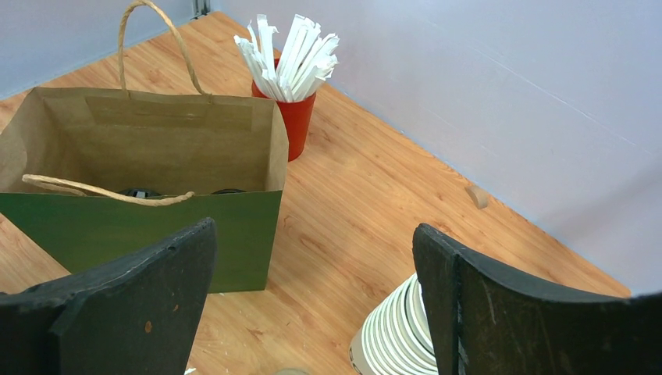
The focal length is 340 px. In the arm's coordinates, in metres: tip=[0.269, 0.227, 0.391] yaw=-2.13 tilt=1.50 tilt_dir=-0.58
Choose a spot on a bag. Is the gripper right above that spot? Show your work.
Bag: pixel (100, 141)
Where the gripper would land: (264, 357)
Offset right in the picture ≈ -0.201 m
Offset up in the picture ≈ 0.167 m
Picture right, in the arm's axes = (cos(yaw), sin(yaw)) = (cos(-2.13), sin(-2.13)) = (-0.531, -0.848)
Picture up, in the arm's axes = (-sin(yaw), cos(yaw)) = (0.848, -0.531)
Move = offset right × picture right + offset up × picture up = -0.201 × (-0.531, -0.848) + 0.167 × (0.848, -0.531) = (0.248, 0.082) m
Target = tip + move = (0.269, 0.227) + (0.248, 0.082) = (0.517, 0.309) m
Length of the move = √(0.248² + 0.082²) = 0.261 m
Lined up (within 0.02 m)? 0.261 ≥ 0.02, so no
